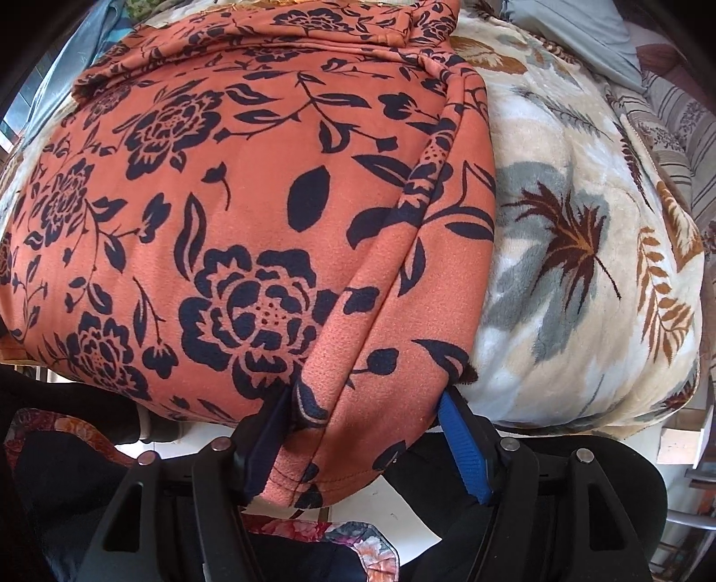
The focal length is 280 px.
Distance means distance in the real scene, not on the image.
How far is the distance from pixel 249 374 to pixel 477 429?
0.091m

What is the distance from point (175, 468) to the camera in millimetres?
62

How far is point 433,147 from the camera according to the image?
0.102 meters

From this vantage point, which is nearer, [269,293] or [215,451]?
[215,451]

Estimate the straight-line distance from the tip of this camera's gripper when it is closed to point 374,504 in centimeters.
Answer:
49.7

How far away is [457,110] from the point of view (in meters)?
0.107

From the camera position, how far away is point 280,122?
113 millimetres

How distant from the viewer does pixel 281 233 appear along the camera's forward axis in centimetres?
10.6

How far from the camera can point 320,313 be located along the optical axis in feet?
0.343

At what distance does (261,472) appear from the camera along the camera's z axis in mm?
72

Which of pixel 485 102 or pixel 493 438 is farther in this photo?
pixel 485 102

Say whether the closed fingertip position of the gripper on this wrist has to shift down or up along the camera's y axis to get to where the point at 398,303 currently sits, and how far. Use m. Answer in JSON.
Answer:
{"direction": "up", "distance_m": 0.041}

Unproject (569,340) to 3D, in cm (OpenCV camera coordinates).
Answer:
(12.0, 1.5, 12.6)

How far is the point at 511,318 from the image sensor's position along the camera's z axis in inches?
4.50

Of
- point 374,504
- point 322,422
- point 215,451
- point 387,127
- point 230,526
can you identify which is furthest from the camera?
point 374,504

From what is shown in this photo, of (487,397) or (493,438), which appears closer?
(493,438)

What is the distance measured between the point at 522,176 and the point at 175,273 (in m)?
0.176

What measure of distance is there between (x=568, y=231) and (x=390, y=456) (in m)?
0.166

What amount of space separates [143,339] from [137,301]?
1.8 centimetres

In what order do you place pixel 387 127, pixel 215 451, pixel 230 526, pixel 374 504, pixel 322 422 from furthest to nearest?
1. pixel 374 504
2. pixel 387 127
3. pixel 322 422
4. pixel 215 451
5. pixel 230 526

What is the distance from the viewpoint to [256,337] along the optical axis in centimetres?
10.4

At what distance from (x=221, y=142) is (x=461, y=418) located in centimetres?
16.9

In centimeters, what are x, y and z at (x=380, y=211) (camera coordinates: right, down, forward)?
(0.7, -4.4, 11.0)

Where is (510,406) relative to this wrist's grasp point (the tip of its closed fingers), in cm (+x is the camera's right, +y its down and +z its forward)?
(8.3, 1.5, 0.5)

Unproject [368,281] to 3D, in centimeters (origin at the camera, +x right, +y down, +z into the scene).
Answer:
(0.2, -1.2, 9.7)

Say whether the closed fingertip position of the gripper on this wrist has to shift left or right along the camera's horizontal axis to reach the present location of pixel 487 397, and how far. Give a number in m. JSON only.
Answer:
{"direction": "right", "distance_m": 0.063}

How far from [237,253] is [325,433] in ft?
0.261
